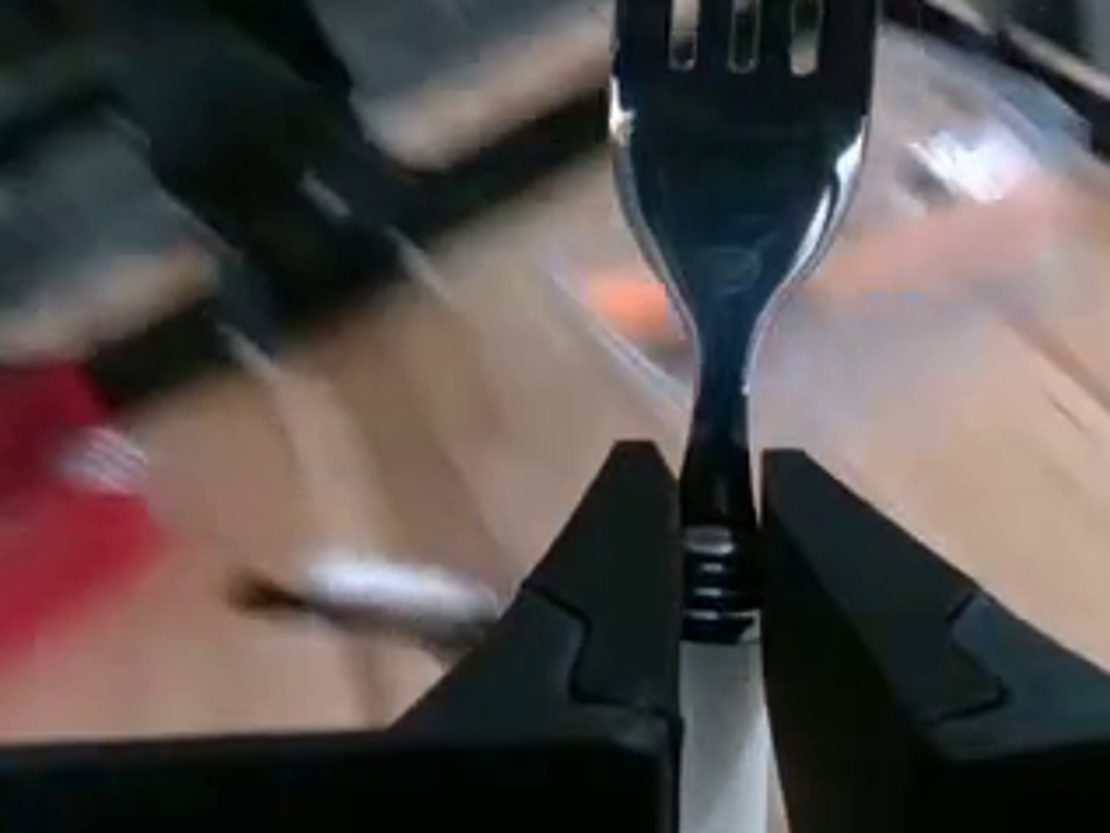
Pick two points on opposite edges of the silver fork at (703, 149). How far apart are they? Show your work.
Real size ≈ 2.0 cm
Edge pixels: (614, 143), (859, 160)
Apparent size = √((859 − 614)² + (160 − 143)²) = 246 px
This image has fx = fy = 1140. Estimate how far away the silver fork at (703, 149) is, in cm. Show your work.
Distance from the camera = focal length × real size ÷ apparent size = 1140 × 2.0 ÷ 246 = 9.3 cm
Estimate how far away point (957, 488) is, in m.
0.426
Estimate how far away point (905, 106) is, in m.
0.545
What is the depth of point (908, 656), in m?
0.066
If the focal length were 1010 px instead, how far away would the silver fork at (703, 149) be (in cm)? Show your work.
Distance from the camera = focal length × real size ÷ apparent size = 1010 × 2.0 ÷ 246 = 8.2 cm
